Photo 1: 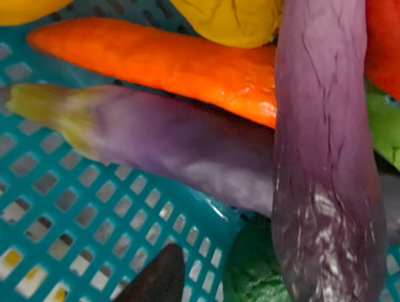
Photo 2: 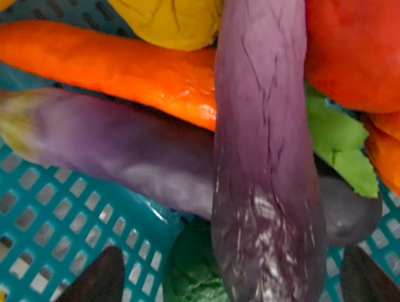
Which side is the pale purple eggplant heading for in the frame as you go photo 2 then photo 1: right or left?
right
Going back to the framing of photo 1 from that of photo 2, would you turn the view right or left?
left
